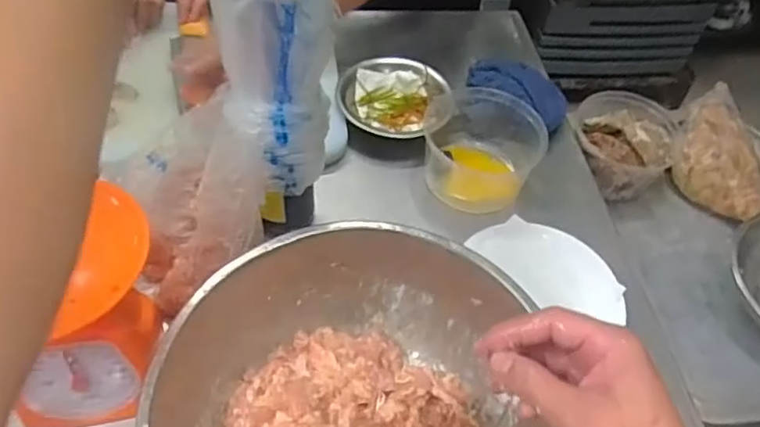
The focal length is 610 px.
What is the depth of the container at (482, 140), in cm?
76.3
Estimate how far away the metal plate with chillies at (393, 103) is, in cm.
81.9
